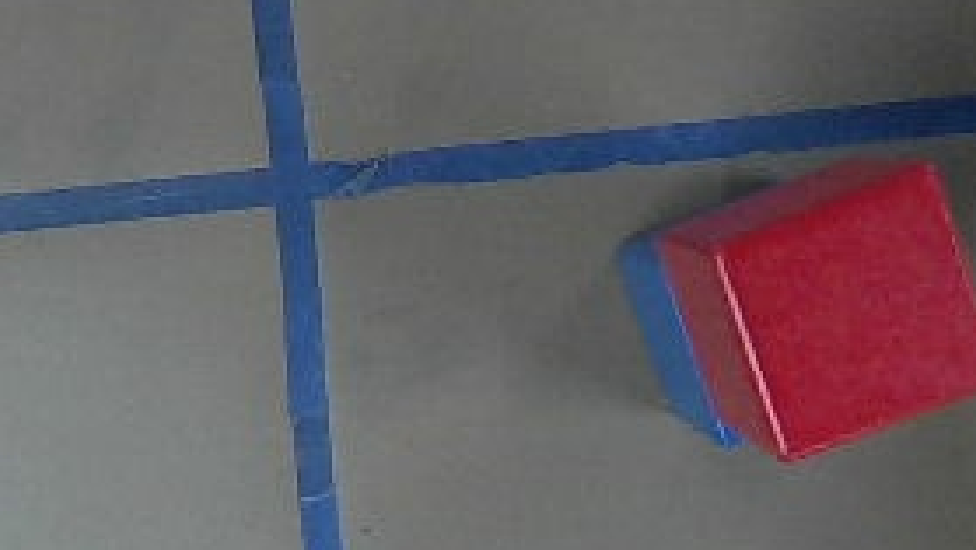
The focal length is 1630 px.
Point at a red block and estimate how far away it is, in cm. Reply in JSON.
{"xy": [823, 296], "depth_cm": 34.2}
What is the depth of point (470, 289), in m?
0.43
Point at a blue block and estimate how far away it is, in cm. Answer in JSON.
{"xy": [638, 260], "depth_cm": 40.8}
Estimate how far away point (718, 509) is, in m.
0.45
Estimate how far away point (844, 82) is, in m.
0.42
